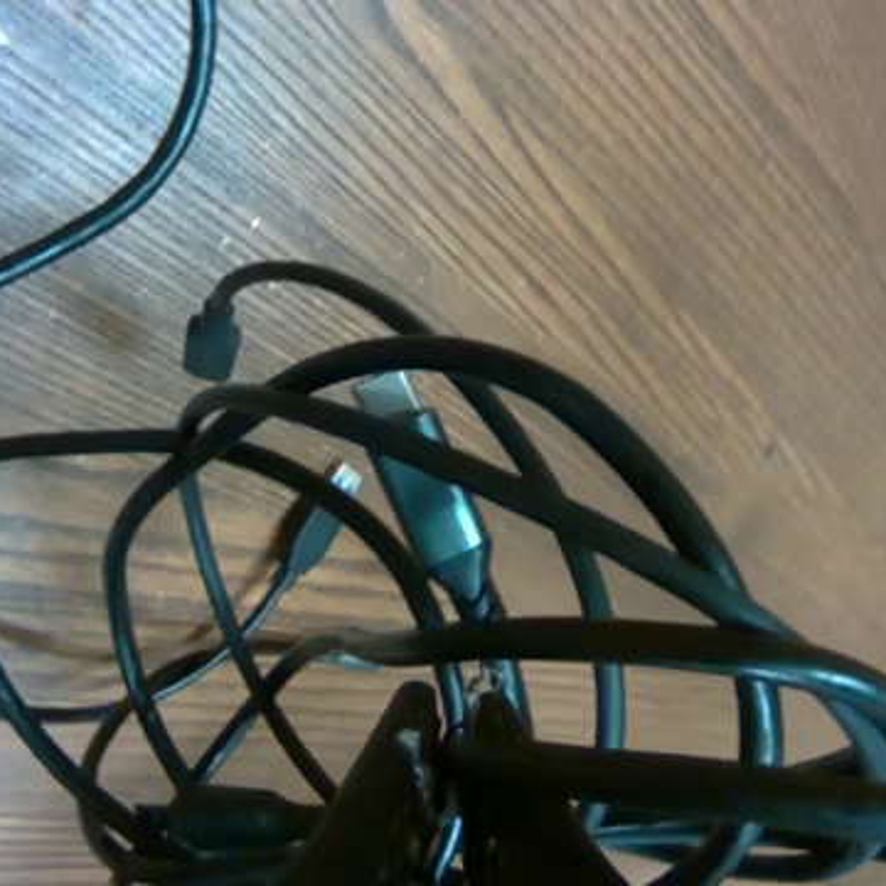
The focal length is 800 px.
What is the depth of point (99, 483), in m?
0.233
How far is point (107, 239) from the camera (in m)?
0.212
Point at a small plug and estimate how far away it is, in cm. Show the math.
Position in the image: (212, 335)
Endpoints: (203, 376), (220, 309)
Apparent span = √((220 − 203)² + (376 − 309)²) = 69 px
Physical span ≈ 2.0 cm
Depth = focal length × physical span / apparent span = 800 × 2.0 / 69 = 23.2 cm
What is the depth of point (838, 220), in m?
0.441
